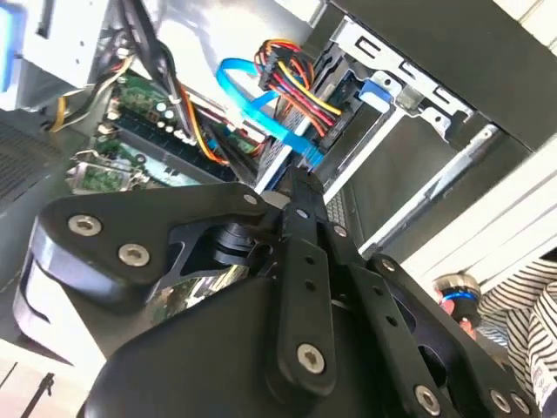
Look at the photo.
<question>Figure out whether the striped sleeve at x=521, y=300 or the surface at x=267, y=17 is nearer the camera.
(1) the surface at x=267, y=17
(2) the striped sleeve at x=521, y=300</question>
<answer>1</answer>
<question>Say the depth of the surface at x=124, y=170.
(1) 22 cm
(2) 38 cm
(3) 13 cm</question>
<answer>2</answer>
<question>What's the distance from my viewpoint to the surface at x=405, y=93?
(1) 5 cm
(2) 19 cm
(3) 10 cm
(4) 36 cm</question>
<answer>2</answer>
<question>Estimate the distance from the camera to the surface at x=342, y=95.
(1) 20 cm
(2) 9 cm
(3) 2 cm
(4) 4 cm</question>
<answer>1</answer>
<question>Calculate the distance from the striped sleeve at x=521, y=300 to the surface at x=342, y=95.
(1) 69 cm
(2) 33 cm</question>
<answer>1</answer>
